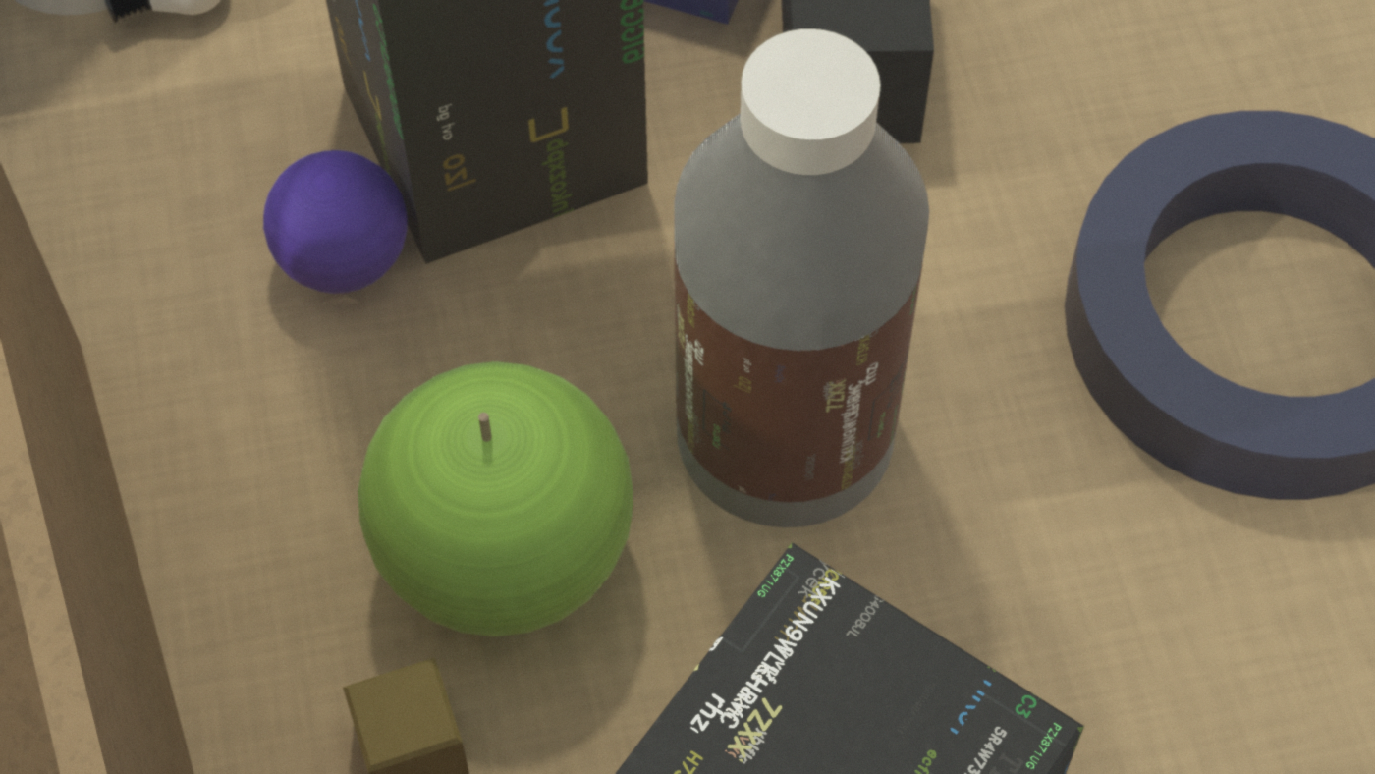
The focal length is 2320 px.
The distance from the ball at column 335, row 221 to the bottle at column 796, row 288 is 0.160 m.
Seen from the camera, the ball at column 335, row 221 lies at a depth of 0.628 m.
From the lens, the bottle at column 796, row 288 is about 0.525 m away.
